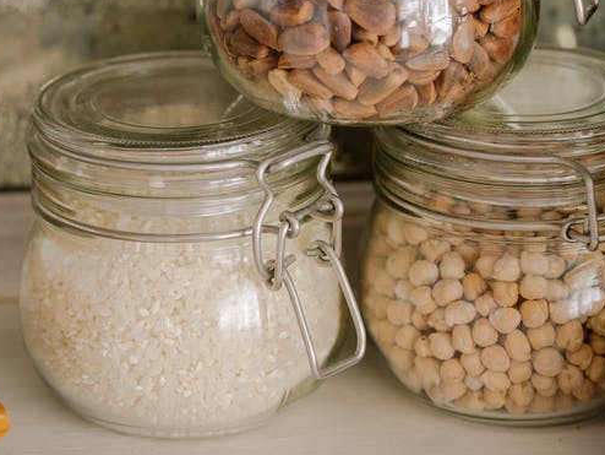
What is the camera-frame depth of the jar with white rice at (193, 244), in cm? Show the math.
Opposite edges: (193, 51), (193, 438)
Physical span across the line of sight ≈ 18.3 cm
Span in pixels = 438 − 51 = 387 px
Focal length ≈ 1390 px
Depth = focal length × physical span ÷ span in pixels = 1390 × 18.3 ÷ 387 = 65.7 cm
